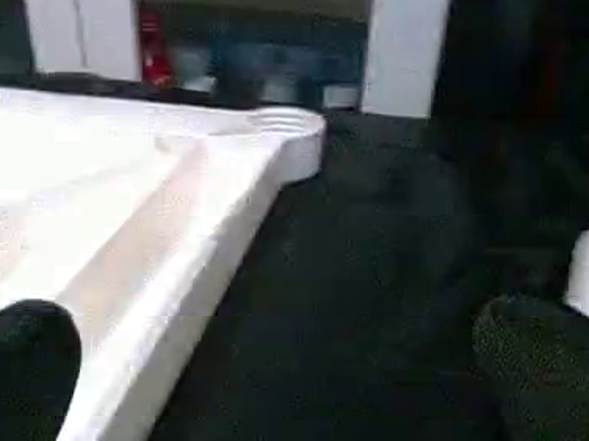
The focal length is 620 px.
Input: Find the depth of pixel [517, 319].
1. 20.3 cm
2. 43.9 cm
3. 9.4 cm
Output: 3
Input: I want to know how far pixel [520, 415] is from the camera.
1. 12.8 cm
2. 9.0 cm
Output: 2
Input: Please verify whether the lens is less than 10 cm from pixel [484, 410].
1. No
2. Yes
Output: 1
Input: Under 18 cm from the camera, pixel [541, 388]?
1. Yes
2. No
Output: 1
